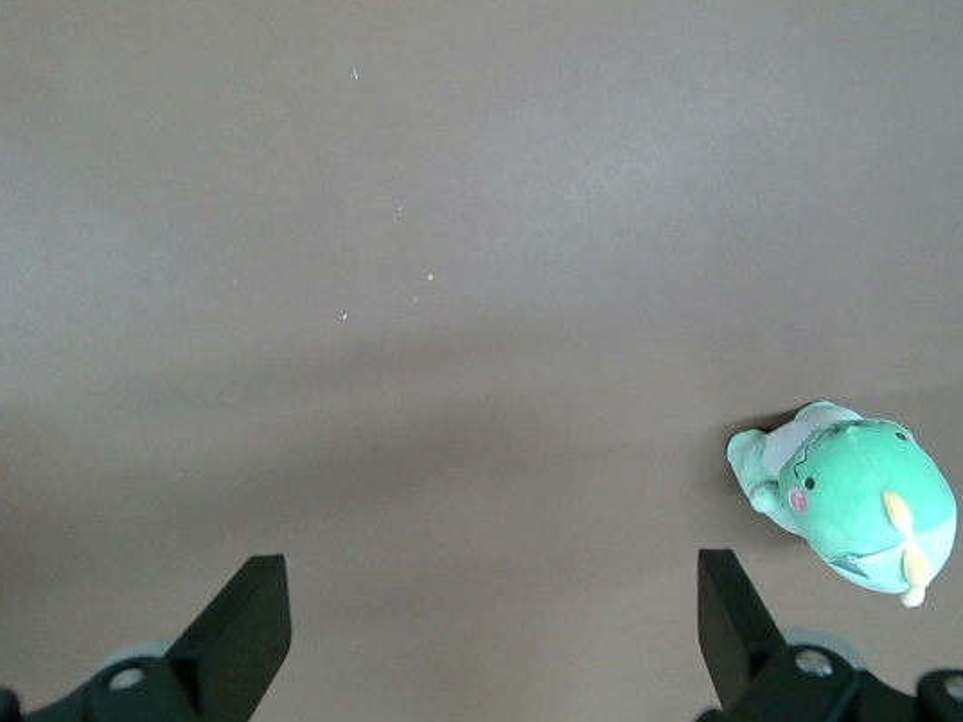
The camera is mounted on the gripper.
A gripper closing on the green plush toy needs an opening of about 3.9 in.
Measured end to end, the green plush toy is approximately 6.0 in.
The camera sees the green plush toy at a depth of 17.0 in.
